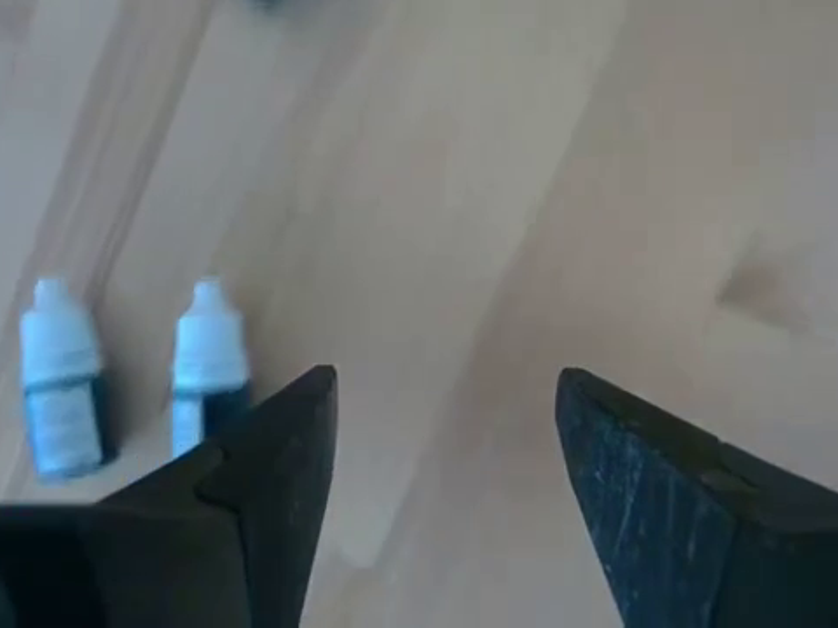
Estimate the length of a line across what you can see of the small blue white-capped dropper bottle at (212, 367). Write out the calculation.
Actual size ≈ 1.7 cm
Edge pixels: (173, 367), (248, 367)
Size in the image = 248 - 173 = 75 px
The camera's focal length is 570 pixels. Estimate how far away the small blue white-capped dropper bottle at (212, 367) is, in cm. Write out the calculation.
Depth = focal length · actual size / size in the image = 570 · 1.7 / 75 = 12.9 cm
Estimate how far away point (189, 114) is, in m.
0.144
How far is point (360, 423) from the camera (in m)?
0.141
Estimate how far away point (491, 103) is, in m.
0.134
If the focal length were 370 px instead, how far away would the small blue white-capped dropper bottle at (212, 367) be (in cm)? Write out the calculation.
Depth = focal length · actual size / size in the image = 370 · 1.7 / 75 = 8.4 cm
